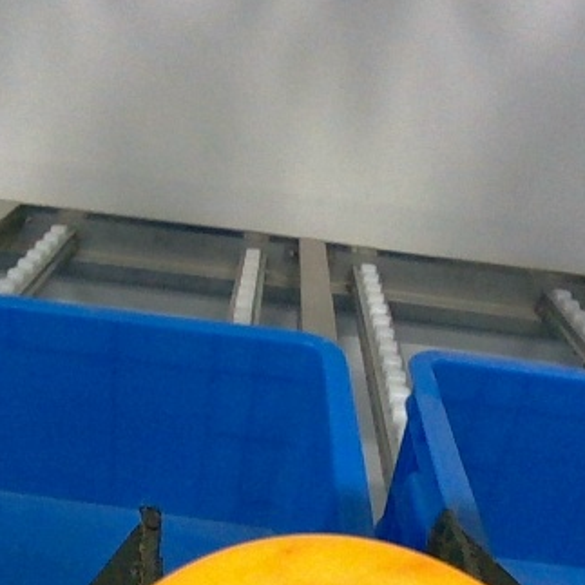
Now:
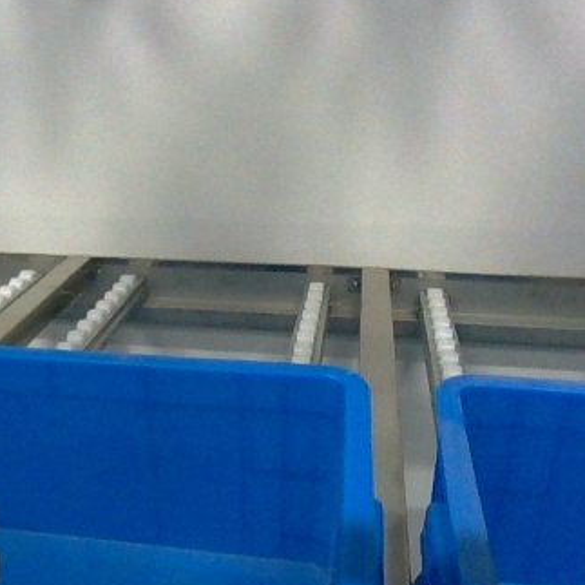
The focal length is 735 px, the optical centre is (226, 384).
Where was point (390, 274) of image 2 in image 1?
[326, 246]
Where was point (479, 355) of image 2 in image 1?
[407, 333]
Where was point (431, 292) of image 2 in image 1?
[365, 268]
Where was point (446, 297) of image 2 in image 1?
[379, 274]
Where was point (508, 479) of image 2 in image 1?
[464, 453]
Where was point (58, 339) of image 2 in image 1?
out of view
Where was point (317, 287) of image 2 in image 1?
[254, 253]
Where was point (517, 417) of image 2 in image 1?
[480, 394]
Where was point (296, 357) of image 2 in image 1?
[236, 323]
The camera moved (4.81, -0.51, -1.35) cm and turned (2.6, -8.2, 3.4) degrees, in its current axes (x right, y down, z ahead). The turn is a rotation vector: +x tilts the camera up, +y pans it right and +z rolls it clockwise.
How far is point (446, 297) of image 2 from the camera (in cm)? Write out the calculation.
In image 1: (379, 274)
Lens distortion: small
With the camera's turn undone = (379, 274) rotated by (-2.6, 8.2, -3.4) degrees = (485, 292)
Shift in x = 485 - 446 = 39 px
Pixels from centre = 485 - 226 = 259 px
Depth = (focal length × move right - pixels from centre × move ahead) / shift = (735 × 4.81 - 259 × (-1.35)) / 39 = (3535.35 - (-349.65)) / 39 = 3885 / 39 = 99.6 cm
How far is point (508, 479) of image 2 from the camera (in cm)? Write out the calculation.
In image 1: (464, 453)
Lens distortion: small
With the camera's turn undone = (464, 453) rotated by (-2.6, 8.2, -3.4) degrees = (593, 474)
Shift in x = 593 - 508 = 85 px
Pixels from centre = 593 - 226 = 367 px
Depth = (focal length × move right - pixels from centre × move ahead) / shift = (735 × 4.81 - 367 × (-1.35)) / 85 = (3535.35 - (-495.45)) / 85 = 4030.8 / 85 = 47.4 cm
